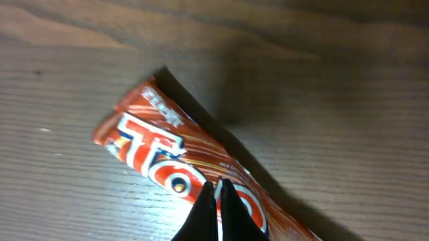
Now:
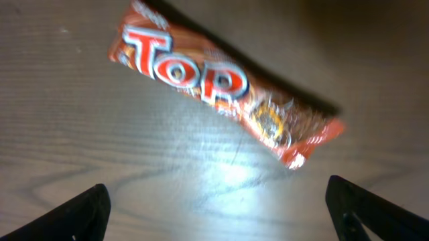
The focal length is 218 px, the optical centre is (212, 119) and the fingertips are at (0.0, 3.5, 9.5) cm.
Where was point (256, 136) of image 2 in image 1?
out of view
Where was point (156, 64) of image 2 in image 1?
[154, 167]
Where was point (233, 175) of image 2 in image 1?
out of view
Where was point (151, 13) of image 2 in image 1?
[162, 103]
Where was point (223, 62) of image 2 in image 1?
[242, 183]
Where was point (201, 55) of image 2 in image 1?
[215, 171]
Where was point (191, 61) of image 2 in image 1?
[201, 176]
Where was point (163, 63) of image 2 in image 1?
[164, 169]
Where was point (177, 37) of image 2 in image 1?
[189, 139]
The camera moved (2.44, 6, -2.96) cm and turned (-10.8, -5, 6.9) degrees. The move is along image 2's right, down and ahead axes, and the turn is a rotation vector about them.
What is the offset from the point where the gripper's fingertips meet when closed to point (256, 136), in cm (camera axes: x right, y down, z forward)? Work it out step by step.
Same point in image 1: out of view, so can't triangulate
Depth by eye ≈ 16.7 cm
Right of the camera = (x − centre x) × depth / focal length = (256 − 212) × 16.7 / 218 = 3.4 cm
Down from the camera = (y − centre y) × depth / focal length = (136 − 119) × 16.7 / 218 = 1.3 cm
Offset = (right, down, depth) − fingertips = (3.4, 1.3, 16.7) − (0.0, 3.5, 9.5) = (3.4, -2.2, 7.2) cm
Is that point where the fingertips would close? no
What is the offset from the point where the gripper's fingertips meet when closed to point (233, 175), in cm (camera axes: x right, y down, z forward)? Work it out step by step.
Same point in image 1: out of view, so can't triangulate
Depth by eye ≈ 20.1 cm
Right of the camera = (x − centre x) × depth / focal length = (233 − 212) × 20.1 / 218 = 1.9 cm
Down from the camera = (y − centre y) × depth / focal length = (175 − 119) × 20.1 / 218 = 5.2 cm
Offset = (right, down, depth) − fingertips = (1.9, 5.2, 20.1) − (0.0, 3.5, 9.5) = (1.9, 1.7, 10.6) cm
Is that point where the fingertips would close? no
